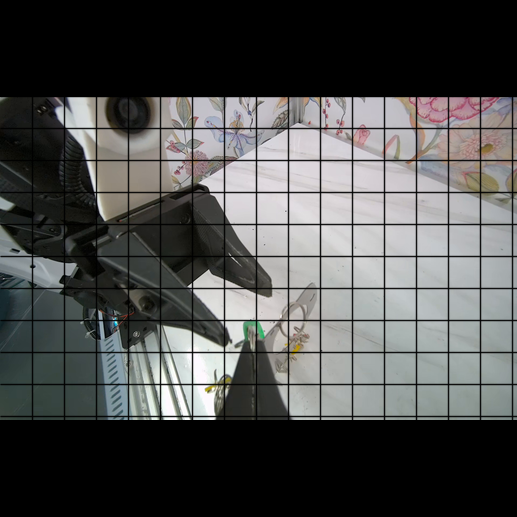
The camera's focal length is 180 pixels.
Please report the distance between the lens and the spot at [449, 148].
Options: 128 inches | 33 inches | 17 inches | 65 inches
17 inches
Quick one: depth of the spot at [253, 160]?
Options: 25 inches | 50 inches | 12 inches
25 inches
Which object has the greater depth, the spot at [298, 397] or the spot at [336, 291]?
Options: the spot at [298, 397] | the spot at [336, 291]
the spot at [336, 291]
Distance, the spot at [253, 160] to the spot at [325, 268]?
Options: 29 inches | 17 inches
17 inches
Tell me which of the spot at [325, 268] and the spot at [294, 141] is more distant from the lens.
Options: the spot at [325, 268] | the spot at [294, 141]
the spot at [294, 141]
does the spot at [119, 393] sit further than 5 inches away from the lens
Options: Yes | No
Yes
